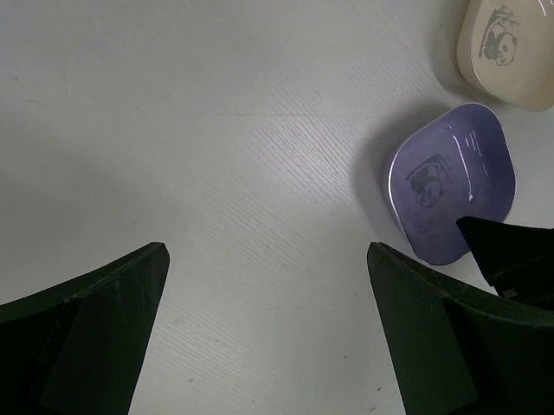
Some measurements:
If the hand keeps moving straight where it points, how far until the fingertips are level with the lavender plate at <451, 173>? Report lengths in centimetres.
Around 17.8 centimetres.
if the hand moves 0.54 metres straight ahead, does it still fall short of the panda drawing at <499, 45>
No.
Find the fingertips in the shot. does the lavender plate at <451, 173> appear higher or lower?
Higher.
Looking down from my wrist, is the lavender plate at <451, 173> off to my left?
No.
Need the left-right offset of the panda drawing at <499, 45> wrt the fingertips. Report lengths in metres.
0.237 metres right.
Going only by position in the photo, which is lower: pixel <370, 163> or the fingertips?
The fingertips.
